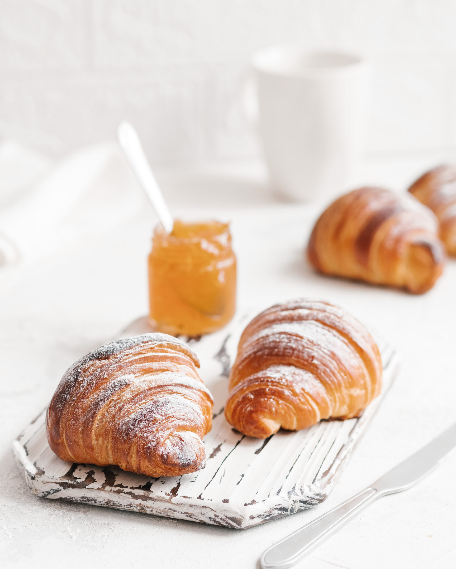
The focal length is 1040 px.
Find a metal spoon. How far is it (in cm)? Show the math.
Position in the image: (143, 172)
Opposite edges: (119, 123), (171, 231)
Span in the image = sqrt((171 - 119)**2 + (231 - 123)**2) = 120 px
Actual span ~ 7.9 cm
Depth = focal length * actual span / span in the image = 1040 * 7.9 / 120 = 68.5 cm
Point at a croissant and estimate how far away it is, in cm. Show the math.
Position in the image: (133, 408)
Opposite edges: (46, 416), (212, 402)
Span in the image = sqrt((212 - 46)**2 + (416 - 402)**2) = 167 px
Actual span ~ 9.0 cm
Depth = focal length * actual span / span in the image = 1040 * 9.0 / 167 = 56.0 cm
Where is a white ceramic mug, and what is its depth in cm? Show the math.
Position in the image: (310, 118)
Opposite edges: (304, 49), (316, 198)
Span in the image = sqrt((316 - 304)**2 + (198 - 49)**2) = 149 px
Actual span ~ 13.2 cm
Depth = focal length * actual span / span in the image = 1040 * 13.2 / 149 = 92.1 cm
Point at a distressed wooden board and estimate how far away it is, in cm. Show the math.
Position in the image: (229, 459)
Opposite edges: (27, 482), (358, 439)
Span in the image = sqrt((358 - 27)**2 + (482 - 439)**2) = 334 px
Actual span ~ 18.1 cm
Depth = focal length * actual span / span in the image = 1040 * 18.1 / 334 = 56.4 cm
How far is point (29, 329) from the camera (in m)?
0.733
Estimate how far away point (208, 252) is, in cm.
69.5
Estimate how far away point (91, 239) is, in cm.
87.1
